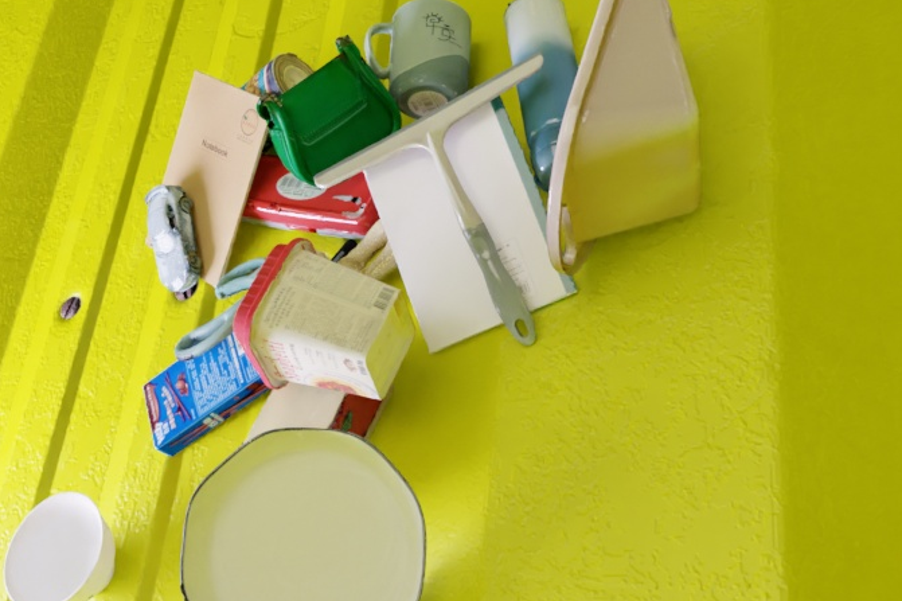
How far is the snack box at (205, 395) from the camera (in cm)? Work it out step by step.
Opposite edges: (152, 442), (256, 370)
Physical size ≈ 12.6 cm
Apparent size = √((256 - 152)² + (442 - 370)²) = 126 px
Focal length ≈ 1230 px
Distance = focal length · physical size / apparent size = 1230 · 12.6 / 126 = 123.0 cm
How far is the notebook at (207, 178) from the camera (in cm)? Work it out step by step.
Opposite edges: (255, 95), (202, 279)
Physical size ≈ 21.0 cm
Apparent size = √((255 - 202)² + (279 - 95)²) = 191 px
Distance = focal length · physical size / apparent size = 1230 · 21.0 / 191 = 135.2 cm
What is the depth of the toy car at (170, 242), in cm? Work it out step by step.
Opposite edges: (164, 184), (181, 300)
Physical size ≈ 12.8 cm
Apparent size = √((181 - 164)² + (300 - 184)²) = 117 px
Distance = focal length · physical size / apparent size = 1230 · 12.8 / 117 = 134.6 cm
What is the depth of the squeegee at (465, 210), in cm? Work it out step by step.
Opposite edges: (528, 59), (526, 345)
Physical size ≈ 25.9 cm
Apparent size = √((528 - 526)² + (345 - 59)²) = 286 px
Distance = focal length · physical size / apparent size = 1230 · 25.9 / 286 = 111.4 cm
